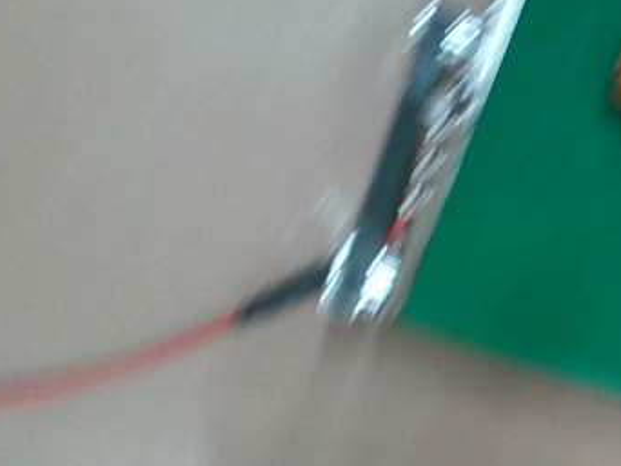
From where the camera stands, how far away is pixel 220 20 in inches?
12.22

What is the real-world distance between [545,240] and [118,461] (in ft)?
0.687

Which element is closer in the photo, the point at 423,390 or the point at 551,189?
the point at 551,189

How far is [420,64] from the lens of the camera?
269 millimetres

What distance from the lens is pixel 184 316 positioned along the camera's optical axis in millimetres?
318

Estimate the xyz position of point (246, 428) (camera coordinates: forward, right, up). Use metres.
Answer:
(0.320, -0.028, -0.088)

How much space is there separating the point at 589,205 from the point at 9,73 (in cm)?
23.9

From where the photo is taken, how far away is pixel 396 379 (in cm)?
31.8

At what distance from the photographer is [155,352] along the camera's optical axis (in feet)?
1.045

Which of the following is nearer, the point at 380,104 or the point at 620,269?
the point at 620,269

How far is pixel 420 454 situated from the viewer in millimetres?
320

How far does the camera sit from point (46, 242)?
317 mm

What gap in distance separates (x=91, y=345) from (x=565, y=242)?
0.205 m

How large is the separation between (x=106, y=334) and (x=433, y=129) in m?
0.167

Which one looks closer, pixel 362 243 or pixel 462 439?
pixel 362 243

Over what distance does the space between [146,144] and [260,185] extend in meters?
0.050

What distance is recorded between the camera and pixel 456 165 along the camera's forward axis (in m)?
0.245

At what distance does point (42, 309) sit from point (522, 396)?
216 millimetres

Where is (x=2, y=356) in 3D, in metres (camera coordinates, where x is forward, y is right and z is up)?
(0.320, -0.129, -0.053)

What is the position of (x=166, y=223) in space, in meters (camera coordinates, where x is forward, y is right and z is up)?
(0.315, -0.061, 0.003)

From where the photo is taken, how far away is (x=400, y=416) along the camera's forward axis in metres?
0.319
